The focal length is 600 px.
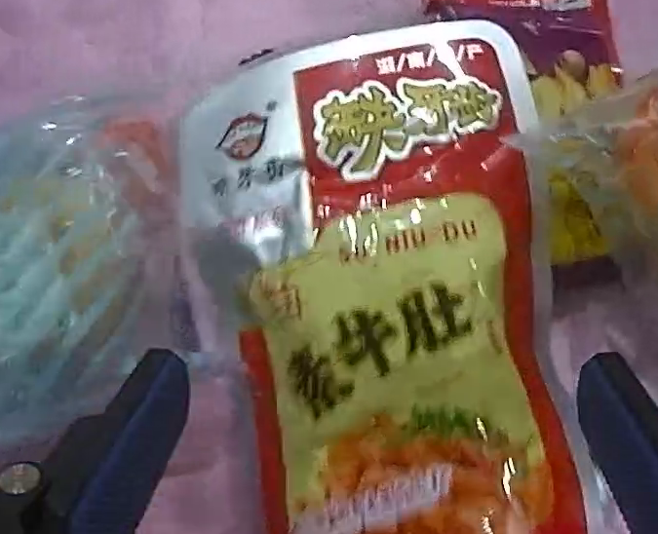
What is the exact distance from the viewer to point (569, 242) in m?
0.131

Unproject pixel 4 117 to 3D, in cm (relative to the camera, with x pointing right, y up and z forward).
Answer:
(-9.2, 3.9, 14.6)

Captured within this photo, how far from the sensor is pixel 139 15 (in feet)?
0.485

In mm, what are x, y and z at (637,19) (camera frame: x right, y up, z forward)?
(87, 68, 142)

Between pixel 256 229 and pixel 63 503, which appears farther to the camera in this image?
pixel 256 229

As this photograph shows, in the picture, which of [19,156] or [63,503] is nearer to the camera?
[63,503]

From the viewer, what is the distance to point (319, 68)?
131 millimetres

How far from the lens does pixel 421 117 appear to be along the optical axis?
0.419ft

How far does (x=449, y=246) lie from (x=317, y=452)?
5.3 centimetres

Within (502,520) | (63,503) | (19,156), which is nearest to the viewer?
(63,503)

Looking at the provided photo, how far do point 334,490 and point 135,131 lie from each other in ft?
0.321

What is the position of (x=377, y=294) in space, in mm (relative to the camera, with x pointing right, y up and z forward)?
(10, -6, 126)

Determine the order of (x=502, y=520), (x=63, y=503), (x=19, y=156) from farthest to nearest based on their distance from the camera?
(x=19, y=156), (x=502, y=520), (x=63, y=503)

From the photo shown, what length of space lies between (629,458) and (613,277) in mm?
67

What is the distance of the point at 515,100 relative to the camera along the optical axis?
12.8 cm

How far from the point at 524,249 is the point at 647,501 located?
0.066 metres

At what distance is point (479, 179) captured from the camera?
0.415 feet

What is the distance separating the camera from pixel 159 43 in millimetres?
147

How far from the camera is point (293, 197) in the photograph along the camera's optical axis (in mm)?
130

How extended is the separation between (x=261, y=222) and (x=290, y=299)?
0.018 meters

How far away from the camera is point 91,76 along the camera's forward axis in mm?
146

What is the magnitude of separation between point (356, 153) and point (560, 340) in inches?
2.64

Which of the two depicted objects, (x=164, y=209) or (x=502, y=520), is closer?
(x=502, y=520)
